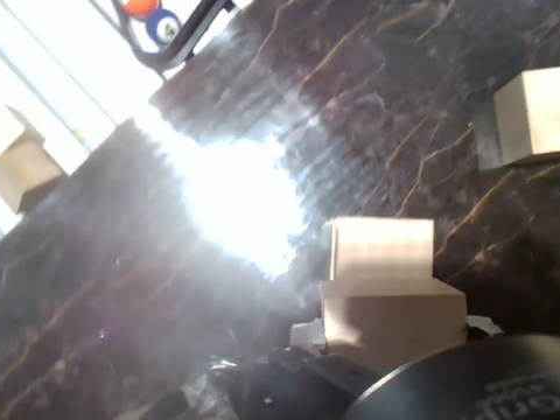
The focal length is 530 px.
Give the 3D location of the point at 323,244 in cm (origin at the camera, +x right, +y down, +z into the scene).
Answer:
(3.0, 2.4, 36.5)

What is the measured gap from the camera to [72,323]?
0.37 metres

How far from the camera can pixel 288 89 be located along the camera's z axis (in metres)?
0.37

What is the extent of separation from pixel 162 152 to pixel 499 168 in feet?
0.77

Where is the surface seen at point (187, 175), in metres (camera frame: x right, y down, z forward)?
(-0.065, -0.024, 0.370)

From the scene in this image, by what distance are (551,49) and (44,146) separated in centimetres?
36.1

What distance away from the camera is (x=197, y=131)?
37.2 cm

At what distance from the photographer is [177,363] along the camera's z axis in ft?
1.20

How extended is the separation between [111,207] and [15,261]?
0.08 metres

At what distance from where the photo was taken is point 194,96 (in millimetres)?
373

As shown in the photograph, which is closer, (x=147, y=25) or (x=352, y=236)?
(x=352, y=236)

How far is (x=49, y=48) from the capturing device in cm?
38.3

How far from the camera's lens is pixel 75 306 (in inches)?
14.53

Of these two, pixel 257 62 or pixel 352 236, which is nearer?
pixel 352 236

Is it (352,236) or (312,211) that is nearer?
(352,236)

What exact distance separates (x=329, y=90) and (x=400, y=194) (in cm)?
8.8

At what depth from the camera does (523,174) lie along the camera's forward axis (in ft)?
1.19

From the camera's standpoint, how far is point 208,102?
37.2 cm

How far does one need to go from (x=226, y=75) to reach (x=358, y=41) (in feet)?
0.31

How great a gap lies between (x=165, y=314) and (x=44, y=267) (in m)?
0.09

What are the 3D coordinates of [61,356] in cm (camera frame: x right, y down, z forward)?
(-15.0, 10.0, 36.8)
